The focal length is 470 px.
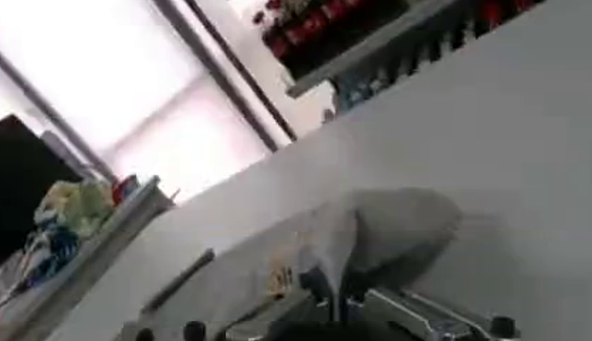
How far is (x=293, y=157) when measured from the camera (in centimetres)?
61.0

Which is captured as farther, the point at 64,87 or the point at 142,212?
the point at 64,87

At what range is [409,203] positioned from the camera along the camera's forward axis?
0.32 metres

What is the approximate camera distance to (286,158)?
2.050ft

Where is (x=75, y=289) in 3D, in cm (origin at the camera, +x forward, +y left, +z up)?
(115.9, 53.3, -28.8)

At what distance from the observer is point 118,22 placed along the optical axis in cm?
240.0

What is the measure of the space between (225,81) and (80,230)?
1.24m

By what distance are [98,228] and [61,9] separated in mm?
1713

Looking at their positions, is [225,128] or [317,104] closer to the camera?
[317,104]

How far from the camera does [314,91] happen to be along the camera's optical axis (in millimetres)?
2164

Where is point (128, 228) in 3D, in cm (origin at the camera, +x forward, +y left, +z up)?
(132.3, 46.2, -16.0)

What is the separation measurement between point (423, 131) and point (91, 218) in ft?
3.67

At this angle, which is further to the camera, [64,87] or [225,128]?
[64,87]

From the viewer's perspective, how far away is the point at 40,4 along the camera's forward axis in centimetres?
253.6

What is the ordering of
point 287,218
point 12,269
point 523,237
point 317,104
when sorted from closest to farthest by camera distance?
point 523,237 < point 287,218 < point 12,269 < point 317,104

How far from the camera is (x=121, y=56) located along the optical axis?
252.2cm

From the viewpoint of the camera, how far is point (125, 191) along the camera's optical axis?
1.50m

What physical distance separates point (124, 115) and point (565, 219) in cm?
280.7

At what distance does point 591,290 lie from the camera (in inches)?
6.96

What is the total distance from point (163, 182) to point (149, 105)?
1.796 ft

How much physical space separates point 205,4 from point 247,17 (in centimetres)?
21.0

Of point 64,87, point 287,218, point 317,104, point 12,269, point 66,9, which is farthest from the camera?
point 64,87

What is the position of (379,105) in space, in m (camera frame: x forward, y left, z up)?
(0.545, -0.098, 0.075)
